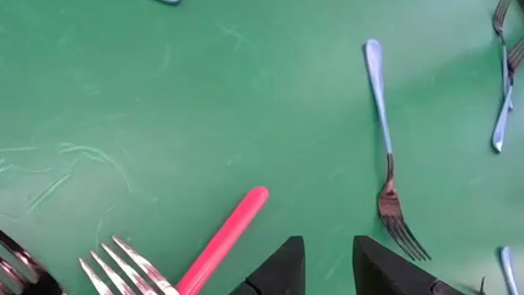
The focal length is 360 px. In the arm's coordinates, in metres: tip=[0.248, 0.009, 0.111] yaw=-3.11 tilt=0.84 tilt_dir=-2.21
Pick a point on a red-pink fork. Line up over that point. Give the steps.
Red-pink fork: at (222, 248)
Going straight down, the gripper lands at: (209, 268)
Gap right in the picture ~ 0.007 m
Gap up in the picture ~ 0.011 m
Picture right, in the arm's axes = (cos(yaw), sin(yaw)) = (cos(-3.11), sin(-3.11)) = (-1.000, -0.032)
Picture up, in the arm's axes = (-sin(yaw), cos(yaw)) = (0.032, -1.000)
Move = gap right * picture right + gap up * picture up = 0.007 * (-1.000, -0.032) + 0.011 * (0.032, -1.000) = (-0.007, -0.011) m
Target = tip + move = (0.248, 0.009) + (-0.007, -0.011) = (0.241, -0.002) m
Distance to move = sqrt((-0.007)**2 + (-0.011)**2) = 0.013 m
Lined up already (within 0.02 m)? 0.013 < 0.02, so yes
